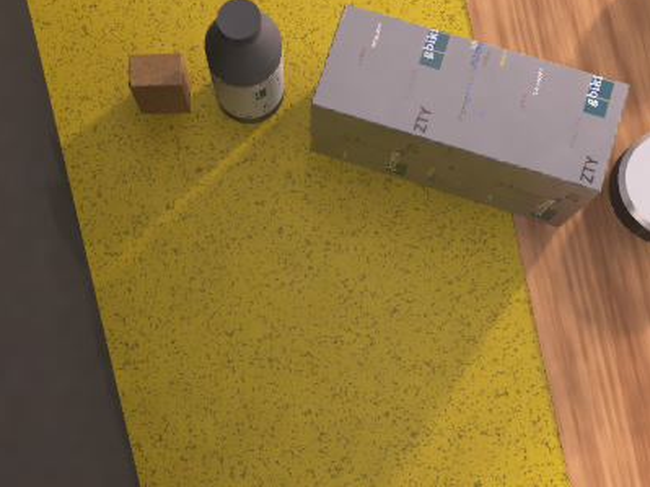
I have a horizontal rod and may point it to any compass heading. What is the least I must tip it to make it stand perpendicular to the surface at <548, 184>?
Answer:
1°
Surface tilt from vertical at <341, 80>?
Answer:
90°
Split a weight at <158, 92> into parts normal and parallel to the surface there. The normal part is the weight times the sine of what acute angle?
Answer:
2°
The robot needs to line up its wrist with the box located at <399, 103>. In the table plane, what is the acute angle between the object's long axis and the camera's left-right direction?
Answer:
18°
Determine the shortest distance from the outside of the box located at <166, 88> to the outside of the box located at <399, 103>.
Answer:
4.0 inches
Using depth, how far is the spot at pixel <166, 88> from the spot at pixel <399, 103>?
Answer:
7.1 inches
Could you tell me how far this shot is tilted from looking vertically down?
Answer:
11°
